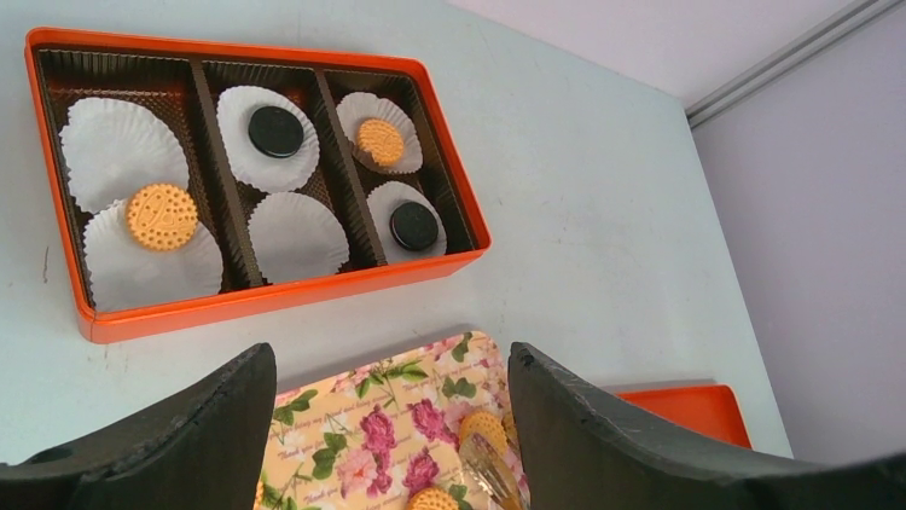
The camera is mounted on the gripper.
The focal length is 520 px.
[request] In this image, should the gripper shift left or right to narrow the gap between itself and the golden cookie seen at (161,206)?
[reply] left
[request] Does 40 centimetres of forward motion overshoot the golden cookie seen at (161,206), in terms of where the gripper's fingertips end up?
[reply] yes
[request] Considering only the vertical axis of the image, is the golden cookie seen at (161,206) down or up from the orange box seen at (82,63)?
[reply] down
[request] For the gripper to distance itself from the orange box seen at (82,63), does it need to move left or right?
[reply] right
